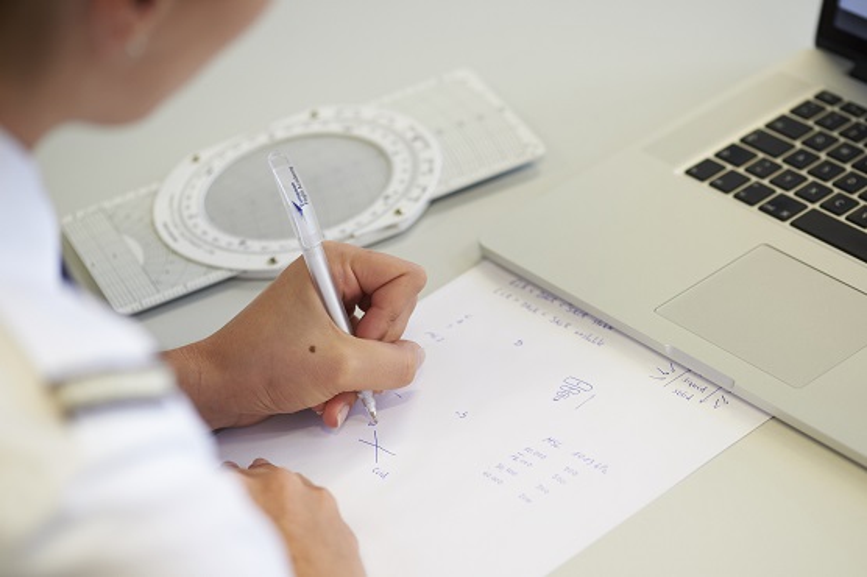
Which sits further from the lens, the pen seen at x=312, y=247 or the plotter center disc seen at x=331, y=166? The plotter center disc
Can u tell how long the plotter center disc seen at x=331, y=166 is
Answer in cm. 13.7 cm
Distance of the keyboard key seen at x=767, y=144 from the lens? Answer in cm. 87.8 cm
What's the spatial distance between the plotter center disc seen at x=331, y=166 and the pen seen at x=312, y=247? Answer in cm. 14.6 cm
